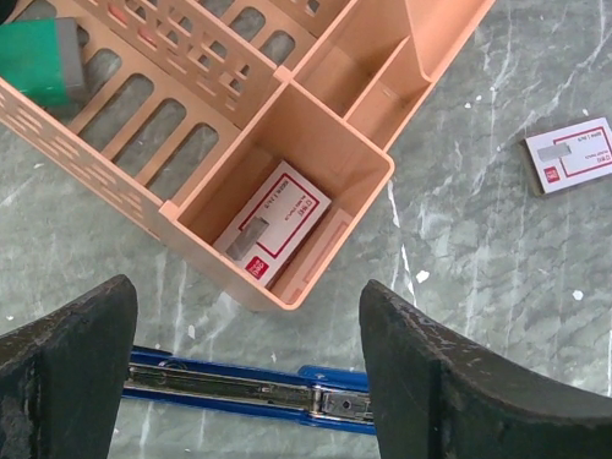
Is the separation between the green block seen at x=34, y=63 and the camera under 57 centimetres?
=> Yes.
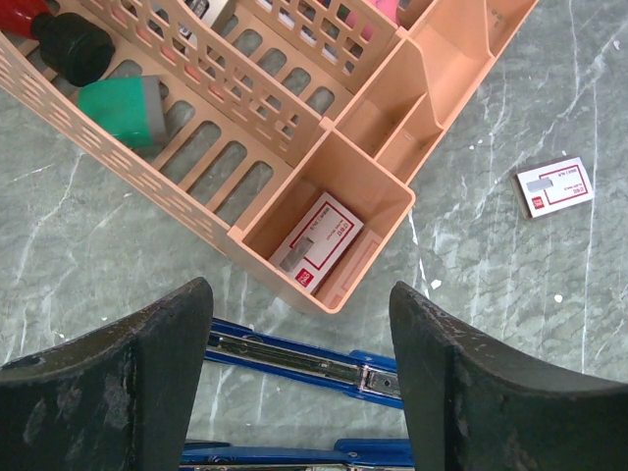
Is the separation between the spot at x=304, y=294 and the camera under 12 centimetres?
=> No.
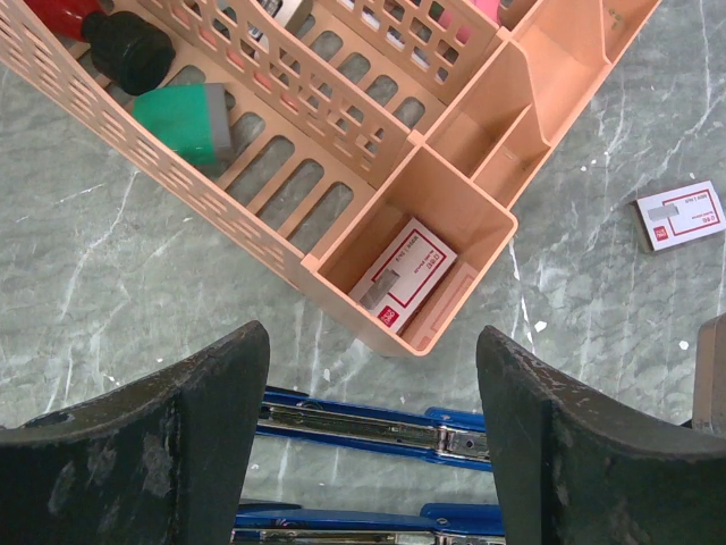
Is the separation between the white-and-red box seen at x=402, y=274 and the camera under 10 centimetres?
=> No.
